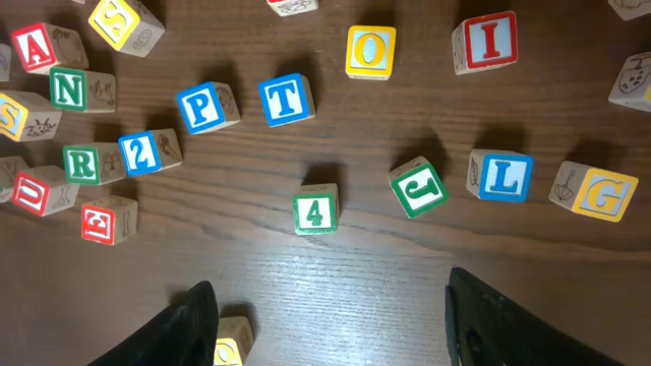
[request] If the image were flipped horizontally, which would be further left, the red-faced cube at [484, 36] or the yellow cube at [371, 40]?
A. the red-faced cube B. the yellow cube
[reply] A
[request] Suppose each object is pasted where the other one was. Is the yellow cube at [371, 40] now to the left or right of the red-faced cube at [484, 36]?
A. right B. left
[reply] A
